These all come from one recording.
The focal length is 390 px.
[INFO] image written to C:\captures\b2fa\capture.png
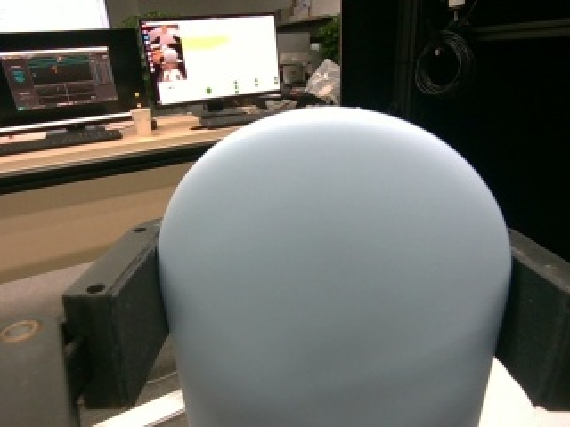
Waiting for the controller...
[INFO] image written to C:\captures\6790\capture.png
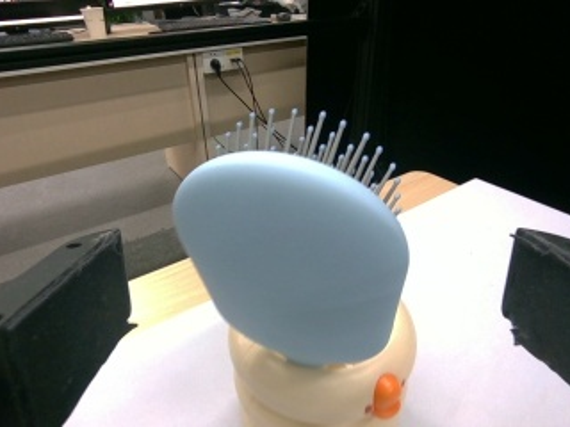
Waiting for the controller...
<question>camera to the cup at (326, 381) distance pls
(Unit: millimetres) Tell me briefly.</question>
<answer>Roughly 181 mm.</answer>
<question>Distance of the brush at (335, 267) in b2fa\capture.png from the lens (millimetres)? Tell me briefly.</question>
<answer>Approximately 73 mm.</answer>
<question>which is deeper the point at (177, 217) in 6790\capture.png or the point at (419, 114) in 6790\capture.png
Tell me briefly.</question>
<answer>The point at (419, 114) in 6790\capture.png is farther.</answer>
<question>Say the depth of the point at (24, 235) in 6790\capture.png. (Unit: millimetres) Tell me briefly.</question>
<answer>About 1701 mm from the camera.</answer>
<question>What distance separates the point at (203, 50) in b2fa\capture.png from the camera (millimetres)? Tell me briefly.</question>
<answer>1723 mm or so.</answer>
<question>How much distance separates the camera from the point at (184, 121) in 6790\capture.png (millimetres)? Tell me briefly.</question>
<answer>Somewhere near 1638 mm.</answer>
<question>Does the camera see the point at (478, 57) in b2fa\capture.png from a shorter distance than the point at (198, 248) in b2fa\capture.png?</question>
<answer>No</answer>
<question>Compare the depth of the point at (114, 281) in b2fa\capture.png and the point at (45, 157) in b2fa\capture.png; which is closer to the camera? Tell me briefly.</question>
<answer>The nearer one is the point at (114, 281) in b2fa\capture.png.</answer>
